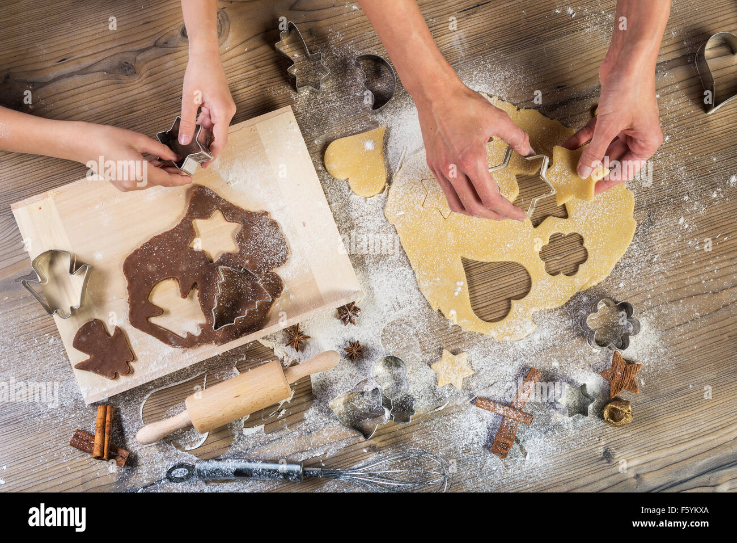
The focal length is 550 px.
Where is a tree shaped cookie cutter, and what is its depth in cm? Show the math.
Pixel: (309, 57)
Edges: (287, 22), (317, 90)
Size in the image = sqrt((317 - 287)^2 + (90 - 22)^2) = 74 px
True size ≈ 7.9 cm
Distance = focal length * true size / size in the image = 550 * 7.9 / 74 = 58.7 cm
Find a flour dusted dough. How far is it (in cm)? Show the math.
Pixel: (504, 235)
Edges: (402, 242), (634, 224)
Size in the image = sqrt((634 - 402)^2 + (242 - 224)^2) = 233 px
True size ≈ 25.0 cm
Distance = focal length * true size / size in the image = 550 * 25.0 / 233 = 59.0 cm
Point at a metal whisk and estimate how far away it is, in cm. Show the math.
Pixel: (363, 475)
Edges: (169, 471), (452, 475)
Size in the image = sqrt((452 - 169)^2 + (475 - 471)^2) = 283 px
True size ≈ 30.0 cm
Distance = focal length * true size / size in the image = 550 * 30.0 / 283 = 58.3 cm
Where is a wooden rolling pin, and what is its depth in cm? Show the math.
Pixel: (237, 398)
Edges: (135, 439), (339, 355)
Size in the image = sqrt((339 - 135)^2 + (439 - 355)^2) = 221 px
True size ≈ 21.4 cm
Distance = focal length * true size / size in the image = 550 * 21.4 / 221 = 53.3 cm
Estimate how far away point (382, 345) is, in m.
0.59
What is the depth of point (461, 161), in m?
0.53
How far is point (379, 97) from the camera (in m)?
0.60
